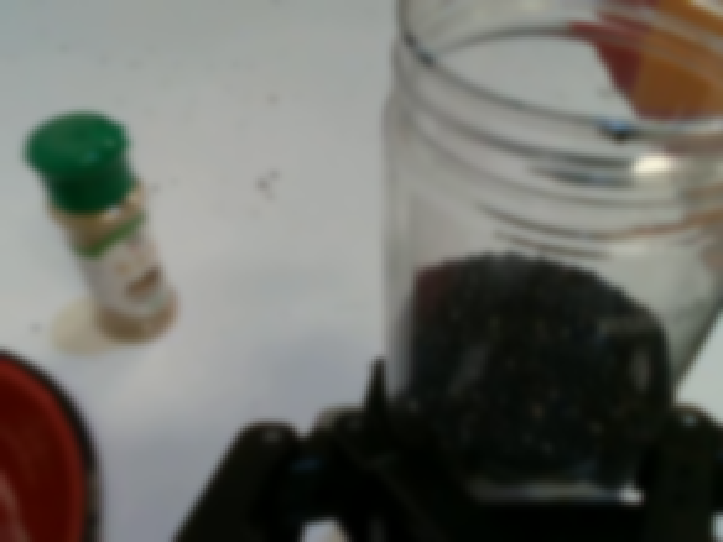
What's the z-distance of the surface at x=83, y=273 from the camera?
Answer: About 11.5 inches.
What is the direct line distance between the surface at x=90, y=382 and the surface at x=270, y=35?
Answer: About 13.0 inches.
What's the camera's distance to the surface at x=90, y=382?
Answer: About 12.1 inches.
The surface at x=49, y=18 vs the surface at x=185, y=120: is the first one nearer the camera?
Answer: No.
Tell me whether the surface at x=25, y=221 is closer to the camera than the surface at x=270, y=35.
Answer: Yes.
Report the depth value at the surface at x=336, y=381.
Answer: About 11.9 inches.
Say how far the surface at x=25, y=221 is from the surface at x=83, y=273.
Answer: About 4.6 inches.
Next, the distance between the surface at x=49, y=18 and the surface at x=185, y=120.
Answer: About 8.0 inches.
